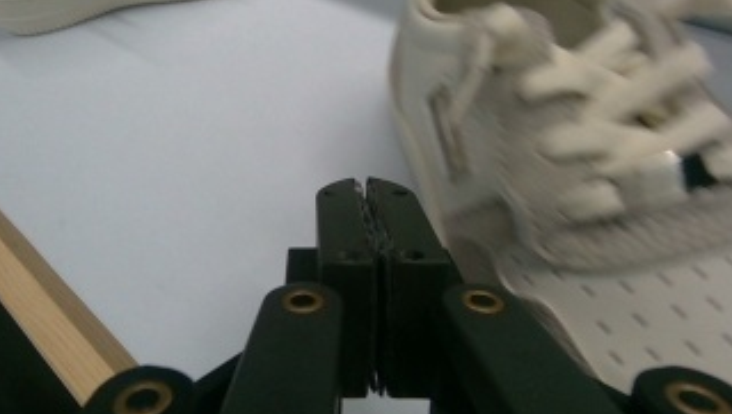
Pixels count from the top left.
Query: is the laced shoe at 577,147 behind the spot at 149,76 depth-wise
Yes or no?
Result: No
Query: Tell me which of the spot at 348,181 and the spot at 97,138 sits nearer to the lens.
Result: The spot at 348,181
Query: Camera-to-spot at 614,138 range?
Result: 117 mm
Query: Guess how far the spot at 10,129 is from the lens.
Result: 198 mm
Query: hey which is further back, the spot at 374,357 or the spot at 115,74
Result: The spot at 115,74
Query: What's the straight distance from the laced shoe at 577,147 over to the spot at 614,138?
Result: 8 mm
